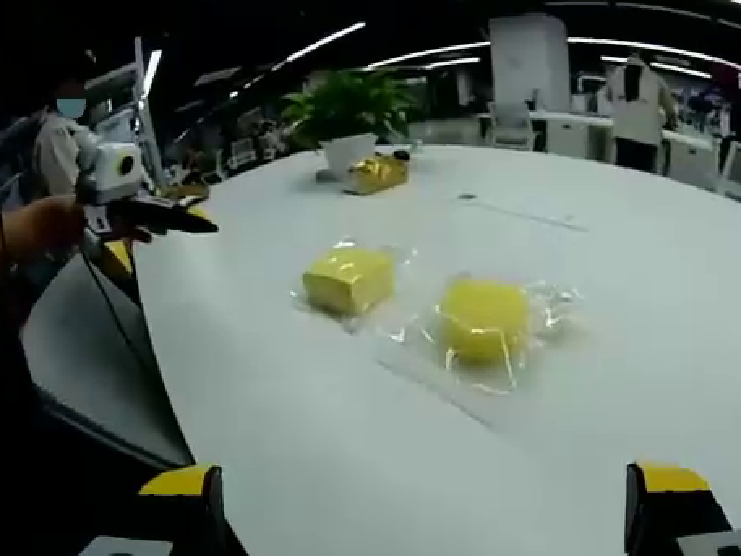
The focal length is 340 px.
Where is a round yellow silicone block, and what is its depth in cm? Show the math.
Position in the image: (482, 313)
Opposite edges: (440, 321), (527, 321)
Size in pixels = 527 − 440 = 87 px
Actual size ≈ 7.1 cm
Depth = focal length × actual size ÷ size in pixels = 340 × 7.1 ÷ 87 = 27.7 cm
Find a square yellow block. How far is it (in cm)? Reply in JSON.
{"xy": [349, 281], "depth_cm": 33.8}
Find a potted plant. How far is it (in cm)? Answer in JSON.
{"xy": [352, 107], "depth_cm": 76.0}
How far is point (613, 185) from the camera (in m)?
0.683
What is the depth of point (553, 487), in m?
0.185
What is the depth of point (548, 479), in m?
0.190
